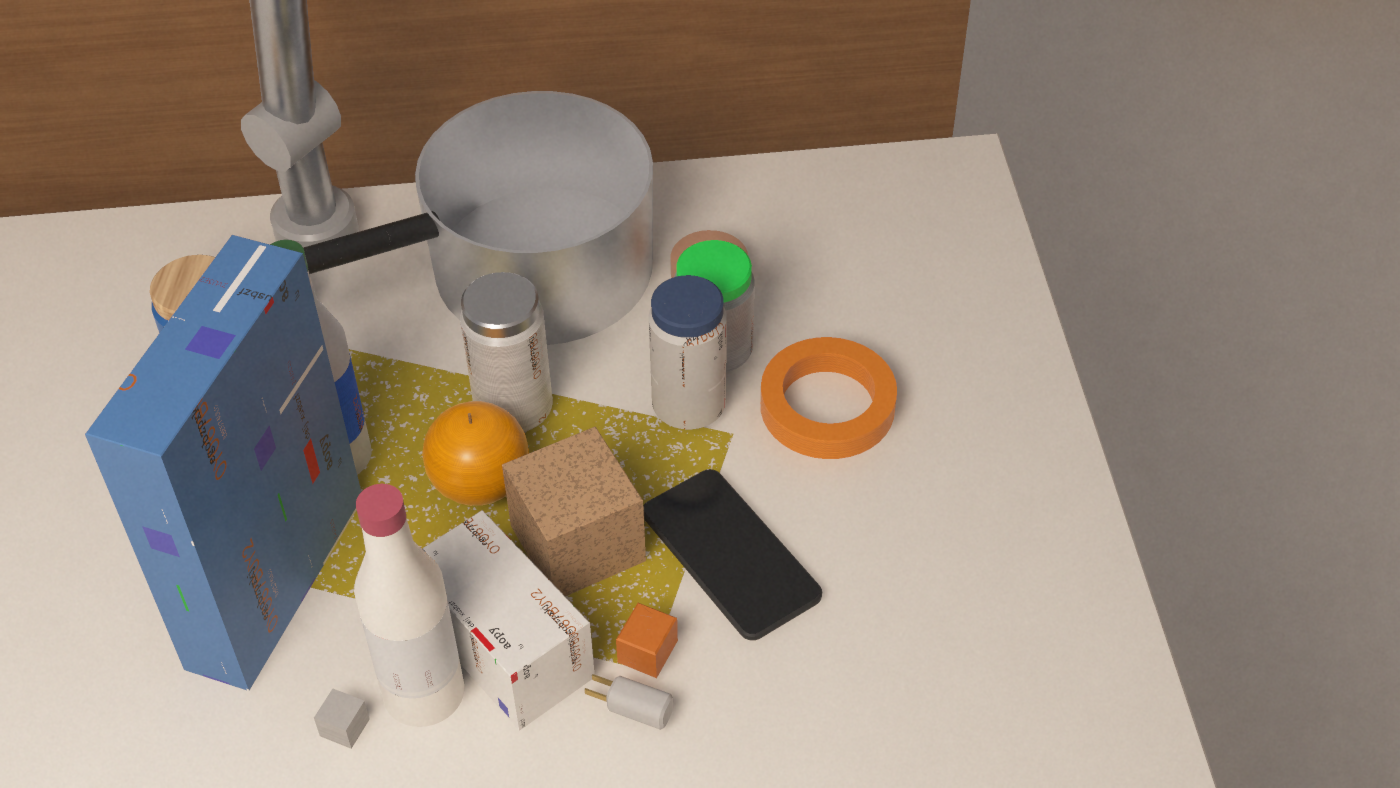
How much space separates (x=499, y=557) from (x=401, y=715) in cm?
13.3

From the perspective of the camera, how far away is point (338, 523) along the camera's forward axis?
1409 millimetres

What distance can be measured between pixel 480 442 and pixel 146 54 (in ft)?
2.09

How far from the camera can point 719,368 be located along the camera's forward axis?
1443 mm

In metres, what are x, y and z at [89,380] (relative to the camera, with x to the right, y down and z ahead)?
(-0.515, -0.011, 1.527)

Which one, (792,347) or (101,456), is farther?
(792,347)

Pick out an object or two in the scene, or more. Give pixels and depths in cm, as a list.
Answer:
- bottle (405, 615): 120.5 cm

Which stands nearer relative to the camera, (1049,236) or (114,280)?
(114,280)

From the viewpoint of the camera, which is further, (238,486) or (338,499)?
(338,499)

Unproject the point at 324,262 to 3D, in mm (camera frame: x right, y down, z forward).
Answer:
(-299, -105, 1441)

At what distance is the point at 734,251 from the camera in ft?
4.85

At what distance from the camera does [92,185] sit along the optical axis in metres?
1.88

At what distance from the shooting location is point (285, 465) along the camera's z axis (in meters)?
1.29

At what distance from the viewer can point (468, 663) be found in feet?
4.34

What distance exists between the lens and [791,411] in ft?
4.82

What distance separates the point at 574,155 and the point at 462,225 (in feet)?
0.39

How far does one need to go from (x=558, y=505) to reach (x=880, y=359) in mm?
324

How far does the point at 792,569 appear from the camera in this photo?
1.39m
